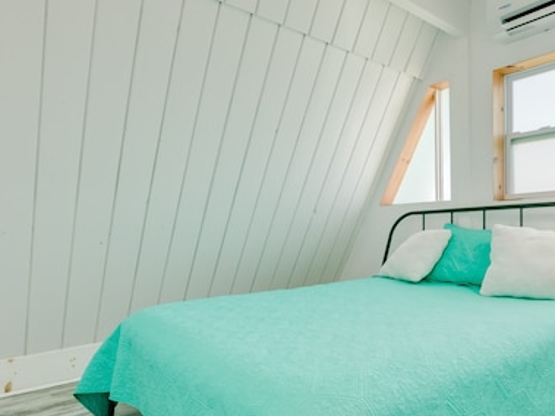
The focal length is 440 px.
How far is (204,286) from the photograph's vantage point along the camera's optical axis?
116 inches

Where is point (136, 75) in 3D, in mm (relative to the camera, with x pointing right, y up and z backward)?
(-621, 594, -2120)

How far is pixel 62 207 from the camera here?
2250 millimetres

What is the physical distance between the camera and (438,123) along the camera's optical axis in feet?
10.3

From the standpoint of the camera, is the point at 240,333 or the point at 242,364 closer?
the point at 242,364

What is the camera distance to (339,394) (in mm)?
949

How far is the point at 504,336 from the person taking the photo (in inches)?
52.9

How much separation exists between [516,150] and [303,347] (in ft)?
6.83

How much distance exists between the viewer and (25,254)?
7.45 ft

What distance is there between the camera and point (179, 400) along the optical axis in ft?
4.35

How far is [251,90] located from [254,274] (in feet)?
4.34

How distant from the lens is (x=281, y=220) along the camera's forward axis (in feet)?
9.77

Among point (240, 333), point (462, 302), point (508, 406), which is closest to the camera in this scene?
point (508, 406)

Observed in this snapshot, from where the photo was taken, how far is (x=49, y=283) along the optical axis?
2393 millimetres

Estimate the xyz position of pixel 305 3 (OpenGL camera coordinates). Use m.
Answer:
(0.15, 1.03, -2.28)

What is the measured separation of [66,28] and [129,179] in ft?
2.35

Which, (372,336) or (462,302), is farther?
(462,302)

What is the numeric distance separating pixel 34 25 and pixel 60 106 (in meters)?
0.32

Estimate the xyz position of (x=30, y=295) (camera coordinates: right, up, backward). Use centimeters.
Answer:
(-123, -45, -237)

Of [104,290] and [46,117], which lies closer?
[46,117]

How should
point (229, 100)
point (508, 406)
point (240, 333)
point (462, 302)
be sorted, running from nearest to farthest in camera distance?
1. point (508, 406)
2. point (240, 333)
3. point (462, 302)
4. point (229, 100)

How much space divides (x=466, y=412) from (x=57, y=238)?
2.02 metres

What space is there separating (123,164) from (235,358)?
4.49 feet
